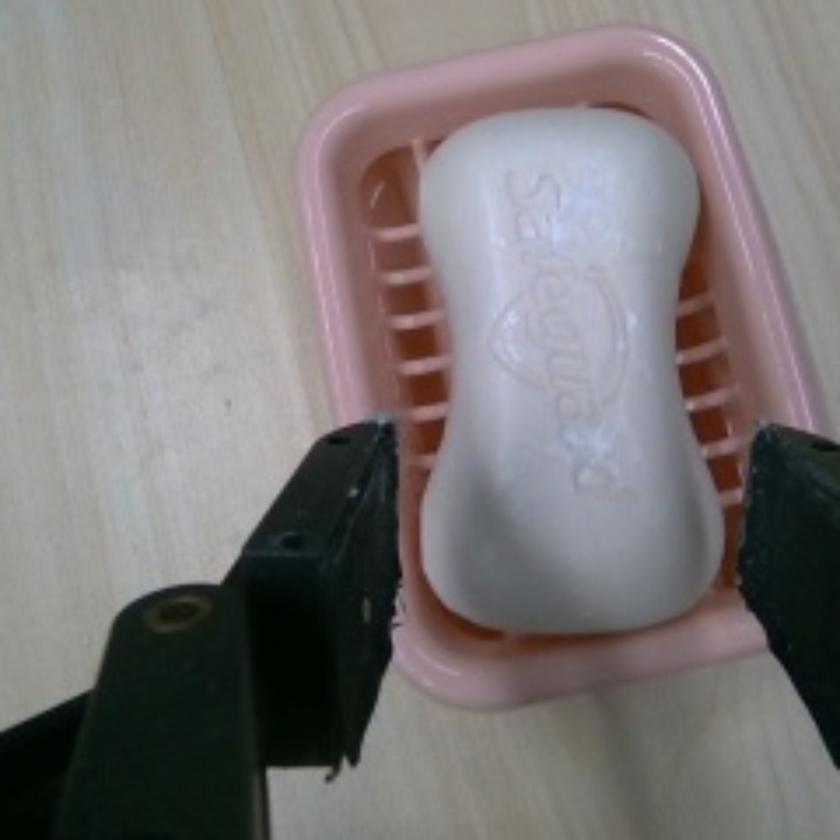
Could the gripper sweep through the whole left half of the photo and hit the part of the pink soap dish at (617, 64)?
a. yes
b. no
b
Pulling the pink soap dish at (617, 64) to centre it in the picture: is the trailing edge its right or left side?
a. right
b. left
a
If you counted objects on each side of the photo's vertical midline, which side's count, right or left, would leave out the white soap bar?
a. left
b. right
a
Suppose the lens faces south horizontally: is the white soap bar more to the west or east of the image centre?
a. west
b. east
a
